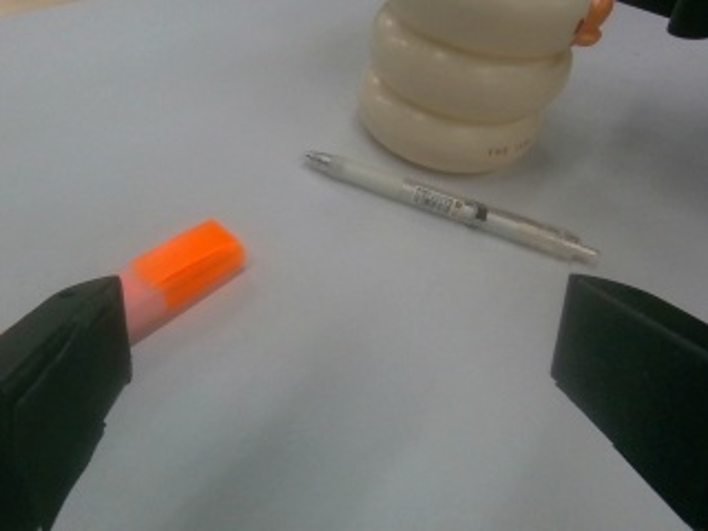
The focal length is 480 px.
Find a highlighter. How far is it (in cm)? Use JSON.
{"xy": [186, 266], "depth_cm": 18.5}
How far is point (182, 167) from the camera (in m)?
0.244
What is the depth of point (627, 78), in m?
0.367
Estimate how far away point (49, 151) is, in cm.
24.2
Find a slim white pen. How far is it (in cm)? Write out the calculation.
Position in the image: (450, 206)
Endpoints: (305, 155), (596, 256)
Apparent size = √((596 - 305)² + (256 - 155)²) = 308 px
Physical size ≈ 14.6 cm
Depth = focal length × physical size / apparent size = 480 × 14.6 / 308 = 22.8 cm
